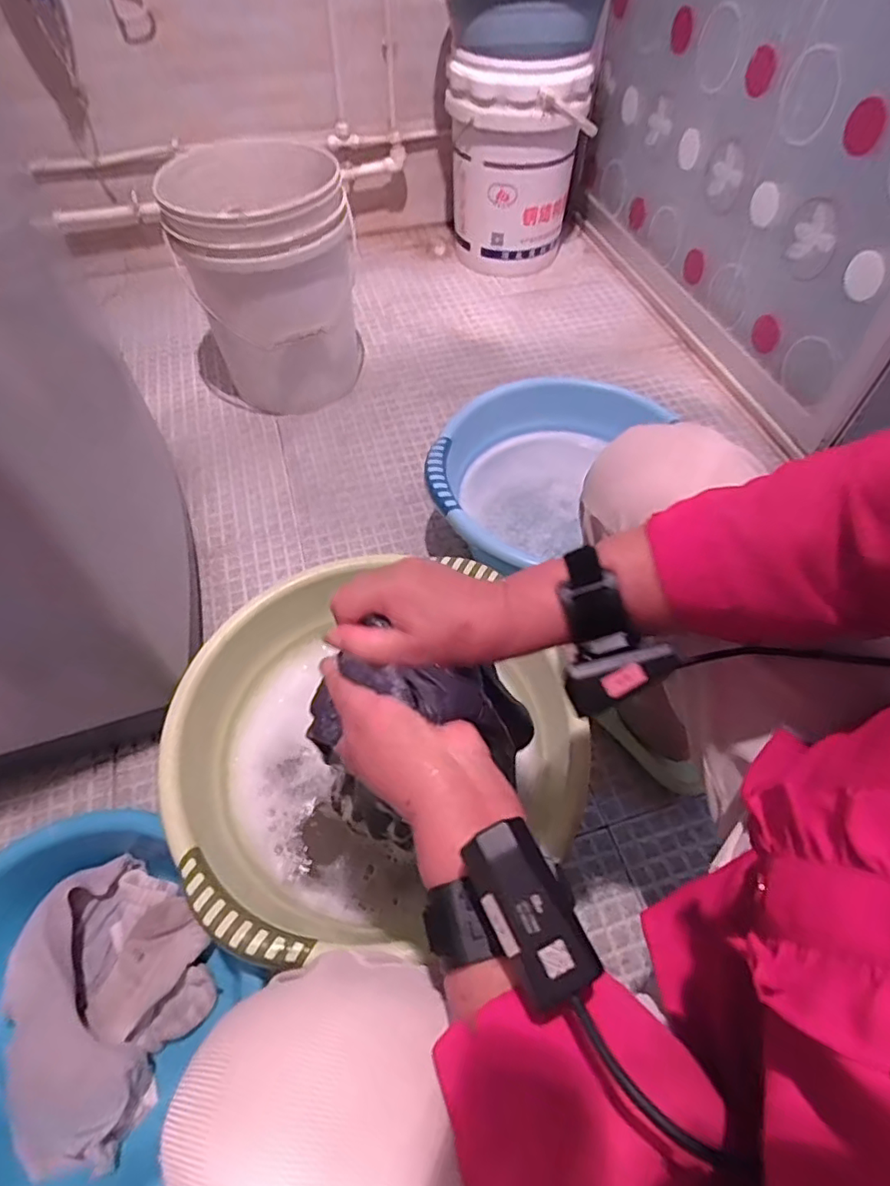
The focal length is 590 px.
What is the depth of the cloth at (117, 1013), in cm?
57.3
